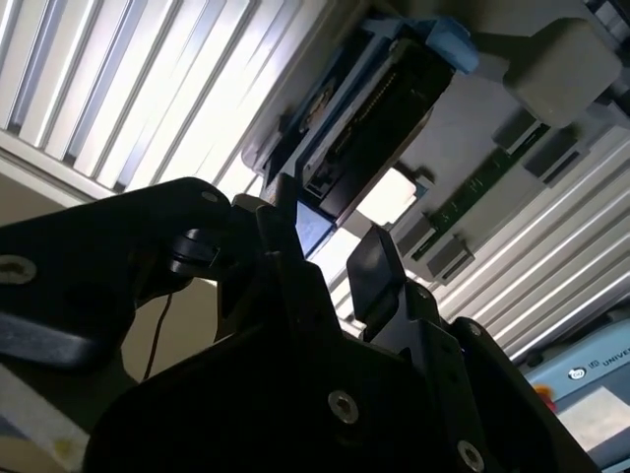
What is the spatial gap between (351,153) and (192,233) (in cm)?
6.8

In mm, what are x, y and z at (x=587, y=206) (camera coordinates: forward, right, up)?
(326, 231, 25)

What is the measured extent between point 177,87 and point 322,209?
0.180 meters

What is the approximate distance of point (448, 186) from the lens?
30.1 centimetres

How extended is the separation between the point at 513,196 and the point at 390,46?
0.215m

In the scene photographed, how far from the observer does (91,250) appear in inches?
2.94

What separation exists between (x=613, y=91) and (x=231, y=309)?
29.0 centimetres

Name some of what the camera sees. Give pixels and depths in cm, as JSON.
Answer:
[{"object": "disk", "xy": [379, 118], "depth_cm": 13.5}]

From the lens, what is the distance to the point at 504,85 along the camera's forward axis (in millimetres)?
149

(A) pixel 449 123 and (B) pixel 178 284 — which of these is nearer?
(B) pixel 178 284

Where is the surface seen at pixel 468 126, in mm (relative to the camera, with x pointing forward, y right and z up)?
(280, 111, 79)

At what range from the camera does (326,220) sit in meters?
0.150

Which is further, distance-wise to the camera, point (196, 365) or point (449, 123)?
point (449, 123)

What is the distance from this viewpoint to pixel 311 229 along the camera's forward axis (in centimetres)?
15.2

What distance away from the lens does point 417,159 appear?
290 mm

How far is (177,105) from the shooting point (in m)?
0.275

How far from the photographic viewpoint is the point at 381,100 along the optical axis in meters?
0.133

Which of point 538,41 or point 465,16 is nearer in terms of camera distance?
point 538,41
